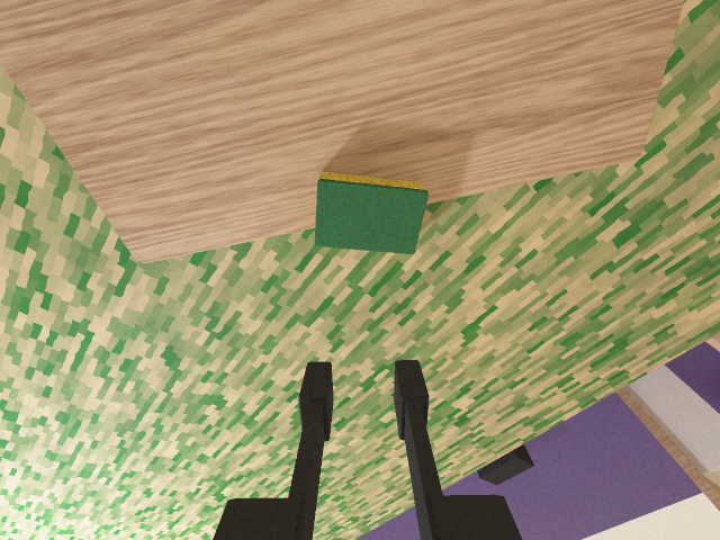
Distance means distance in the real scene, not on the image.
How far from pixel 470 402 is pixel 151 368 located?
53.2 centimetres

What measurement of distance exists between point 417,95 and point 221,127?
0.195m

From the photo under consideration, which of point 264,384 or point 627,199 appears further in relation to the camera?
point 264,384

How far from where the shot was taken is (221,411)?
1.765 feet

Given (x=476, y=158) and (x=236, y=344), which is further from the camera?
(x=236, y=344)

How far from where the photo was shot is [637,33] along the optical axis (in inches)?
11.05

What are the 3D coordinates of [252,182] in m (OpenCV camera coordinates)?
(-0.116, -0.094, 0.335)

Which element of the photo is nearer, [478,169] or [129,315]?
[478,169]

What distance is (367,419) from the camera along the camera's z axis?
1.867 feet

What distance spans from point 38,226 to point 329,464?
2.025 ft

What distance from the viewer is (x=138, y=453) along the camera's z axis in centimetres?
59.5

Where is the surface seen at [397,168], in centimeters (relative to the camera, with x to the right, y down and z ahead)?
(4.1, -11.0, 33.4)

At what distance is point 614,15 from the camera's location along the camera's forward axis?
10.75 inches

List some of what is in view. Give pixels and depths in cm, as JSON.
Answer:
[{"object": "sponge", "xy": [369, 213], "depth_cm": 32.3}]

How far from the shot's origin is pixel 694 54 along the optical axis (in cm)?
29.2

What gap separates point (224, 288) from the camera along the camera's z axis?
406 mm

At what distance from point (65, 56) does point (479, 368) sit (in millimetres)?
620

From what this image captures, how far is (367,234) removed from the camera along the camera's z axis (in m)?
0.336
